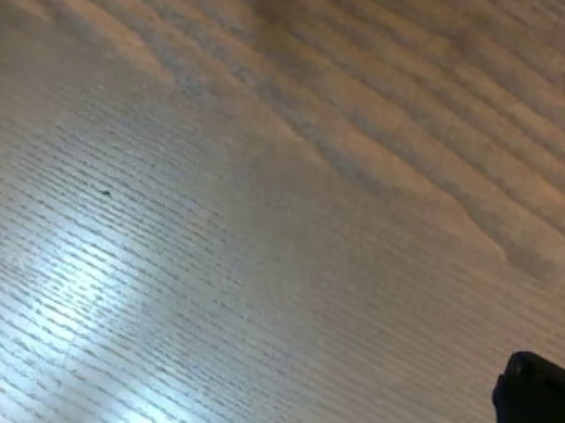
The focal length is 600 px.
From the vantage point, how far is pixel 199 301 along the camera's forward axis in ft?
0.878

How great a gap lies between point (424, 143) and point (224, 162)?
0.278 feet

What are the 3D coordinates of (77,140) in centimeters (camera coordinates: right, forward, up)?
(-8.9, 24.9, 3.1)

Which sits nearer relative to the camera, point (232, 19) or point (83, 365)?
point (232, 19)

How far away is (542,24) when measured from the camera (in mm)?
253

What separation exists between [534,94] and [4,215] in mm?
233

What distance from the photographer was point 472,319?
27.8 centimetres

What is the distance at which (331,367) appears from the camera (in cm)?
27.8

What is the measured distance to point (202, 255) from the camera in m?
0.263

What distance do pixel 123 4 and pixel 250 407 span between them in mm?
189

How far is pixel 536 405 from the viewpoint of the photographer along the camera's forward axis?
0.301 ft

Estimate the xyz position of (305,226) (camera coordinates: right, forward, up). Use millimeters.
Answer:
(9, 264, -6)

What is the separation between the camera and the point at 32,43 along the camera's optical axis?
0.238 metres

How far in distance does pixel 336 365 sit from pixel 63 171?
0.492 feet

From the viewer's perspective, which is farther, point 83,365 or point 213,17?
point 83,365

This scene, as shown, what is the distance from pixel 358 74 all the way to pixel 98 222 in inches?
5.08

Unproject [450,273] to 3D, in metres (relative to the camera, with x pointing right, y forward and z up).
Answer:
(0.072, 0.273, -0.027)

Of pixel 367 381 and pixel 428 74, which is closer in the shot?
pixel 428 74

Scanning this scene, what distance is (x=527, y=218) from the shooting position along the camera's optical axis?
10.62 inches

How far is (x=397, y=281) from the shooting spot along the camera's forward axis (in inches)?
10.70

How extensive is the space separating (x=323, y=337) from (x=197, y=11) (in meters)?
0.153
